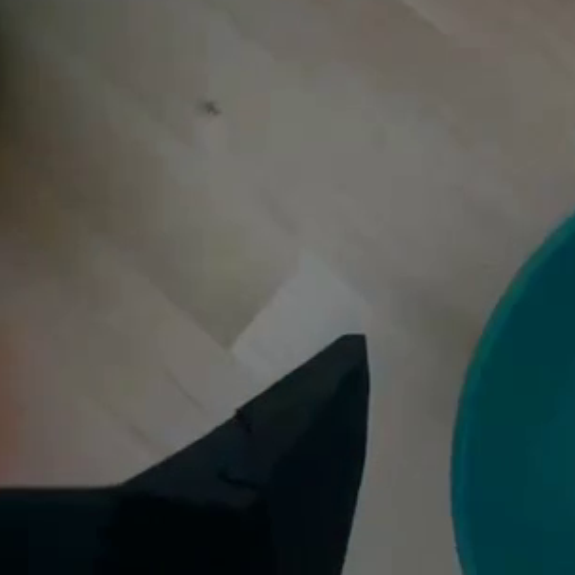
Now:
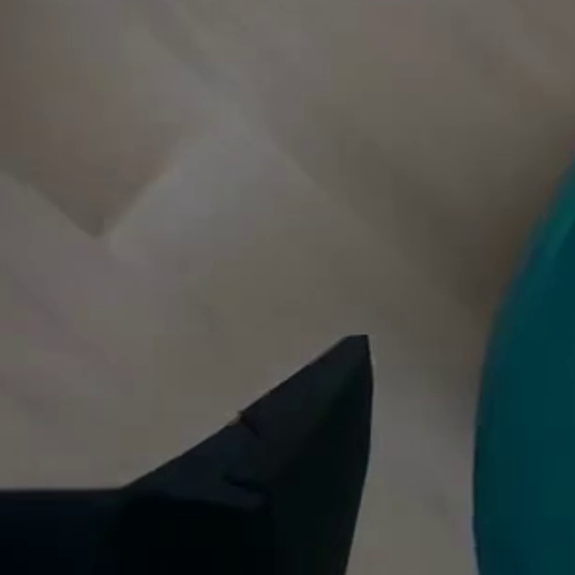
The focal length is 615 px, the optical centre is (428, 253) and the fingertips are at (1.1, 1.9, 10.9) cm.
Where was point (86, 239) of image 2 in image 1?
[219, 348]
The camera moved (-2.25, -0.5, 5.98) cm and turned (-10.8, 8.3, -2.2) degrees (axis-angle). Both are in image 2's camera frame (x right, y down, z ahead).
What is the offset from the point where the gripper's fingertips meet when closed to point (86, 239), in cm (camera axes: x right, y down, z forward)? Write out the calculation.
In image 1: (219, 348)
Lens distortion: small, but the shift is too small to rely on once the turn is undone
Depth by eye ≈ 13.7 cm
Right of the camera = (x - centre x) × depth / focal length = (86 - 428) × 13.7 / 615 = -7.6 cm
Down from the camera = (y - centre y) × depth / focal length = (239 - 253) × 13.7 / 615 = -0.3 cm
Offset = (right, down, depth) - fingertips = (-7.6, -0.3, 13.7) - (1.1, 1.9, 10.9) = (-8.7, -2.2, 2.8) cm
If I closed now, would that point be between the fingertips? no
